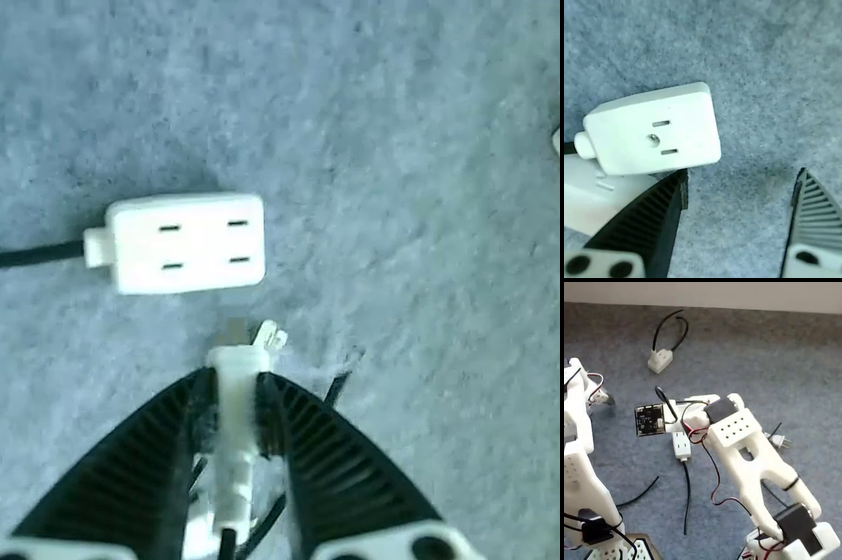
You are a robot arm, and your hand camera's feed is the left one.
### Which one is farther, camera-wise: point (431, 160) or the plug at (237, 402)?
Point (431, 160).

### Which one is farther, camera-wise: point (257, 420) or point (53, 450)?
Point (53, 450).

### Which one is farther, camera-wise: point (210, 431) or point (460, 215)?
Point (460, 215).

